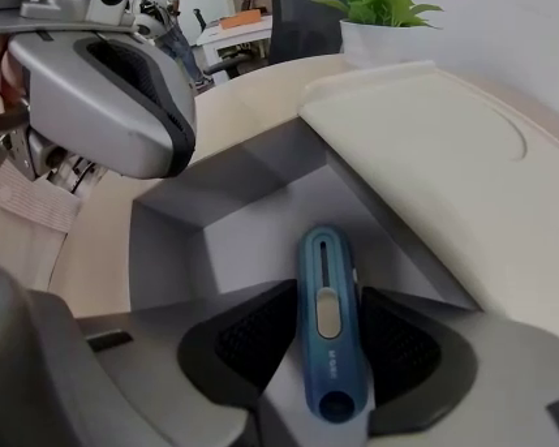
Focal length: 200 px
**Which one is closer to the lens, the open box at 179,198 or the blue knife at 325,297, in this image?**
blue knife

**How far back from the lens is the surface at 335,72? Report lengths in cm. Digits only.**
29.8

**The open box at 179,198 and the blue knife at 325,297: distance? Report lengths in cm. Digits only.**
10.8

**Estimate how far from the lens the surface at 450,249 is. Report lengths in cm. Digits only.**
5.6

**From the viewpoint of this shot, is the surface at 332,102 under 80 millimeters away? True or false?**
False

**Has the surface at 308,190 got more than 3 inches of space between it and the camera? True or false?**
True

